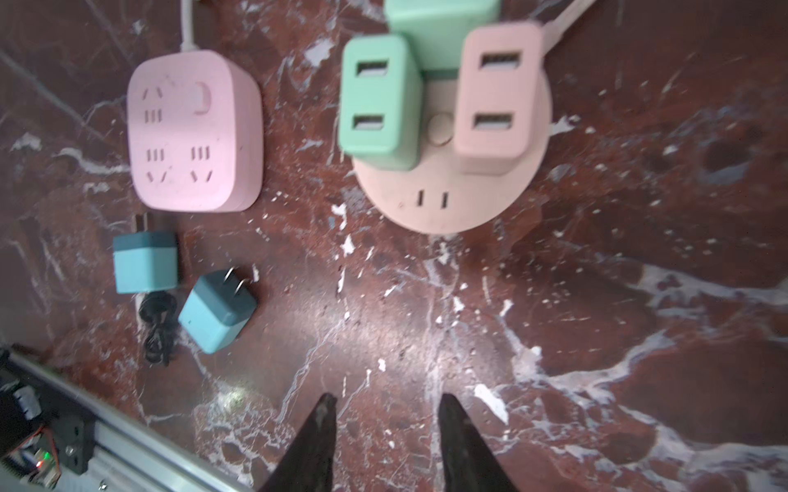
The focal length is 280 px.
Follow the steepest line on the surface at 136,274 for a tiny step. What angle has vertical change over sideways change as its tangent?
4°
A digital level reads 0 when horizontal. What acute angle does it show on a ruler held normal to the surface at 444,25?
4°
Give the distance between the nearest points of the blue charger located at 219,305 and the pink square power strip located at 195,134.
4 cm
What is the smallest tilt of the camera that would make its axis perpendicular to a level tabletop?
16°
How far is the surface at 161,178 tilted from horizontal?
1°
